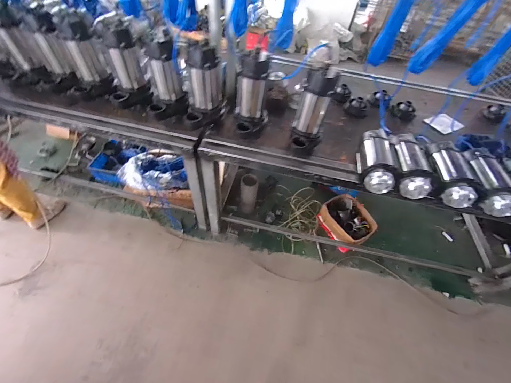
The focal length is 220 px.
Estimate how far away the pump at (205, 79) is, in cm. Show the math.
Edges: (204, 41), (203, 126)
Physical size ≈ 34.9 cm
Apparent size = sqrt((204 - 203)^2 + (126 - 41)^2) = 85 px
Distance from the camera = focal length * physical size / apparent size = 220 * 34.9 / 85 = 90.3 cm
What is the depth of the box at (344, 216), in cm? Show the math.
Edges: (330, 199), (363, 242)
Physical size ≈ 39.7 cm
Apparent size = sqrt((363 - 330)^2 + (242 - 199)^2) = 54 px
Distance from the camera = focal length * physical size / apparent size = 220 * 39.7 / 54 = 161.7 cm
